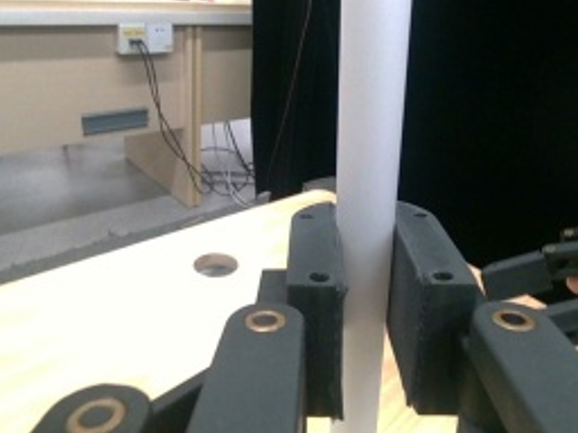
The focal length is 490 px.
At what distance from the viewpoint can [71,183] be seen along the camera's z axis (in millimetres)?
1963

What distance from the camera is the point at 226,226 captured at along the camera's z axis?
0.624 meters

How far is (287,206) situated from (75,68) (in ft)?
3.391

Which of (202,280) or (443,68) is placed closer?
(202,280)

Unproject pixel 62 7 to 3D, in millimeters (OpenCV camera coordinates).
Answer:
(-606, -559, 1326)

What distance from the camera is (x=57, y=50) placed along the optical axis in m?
1.365

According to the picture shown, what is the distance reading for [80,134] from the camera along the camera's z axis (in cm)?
150.8

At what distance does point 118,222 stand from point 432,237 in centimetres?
176.1

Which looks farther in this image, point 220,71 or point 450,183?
point 220,71

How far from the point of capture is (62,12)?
1.314 meters

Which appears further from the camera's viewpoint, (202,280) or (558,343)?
(202,280)

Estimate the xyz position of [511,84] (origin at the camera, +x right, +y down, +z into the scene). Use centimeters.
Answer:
(54.3, -32.3, 117.3)

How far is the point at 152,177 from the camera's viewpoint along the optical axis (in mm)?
2057

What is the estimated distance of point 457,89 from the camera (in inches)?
50.84

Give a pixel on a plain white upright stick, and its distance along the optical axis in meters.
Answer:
[373,116], 0.089 meters

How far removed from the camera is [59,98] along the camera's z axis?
1.425 m

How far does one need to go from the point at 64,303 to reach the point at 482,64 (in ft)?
3.699

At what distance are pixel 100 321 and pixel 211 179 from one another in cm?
163.8
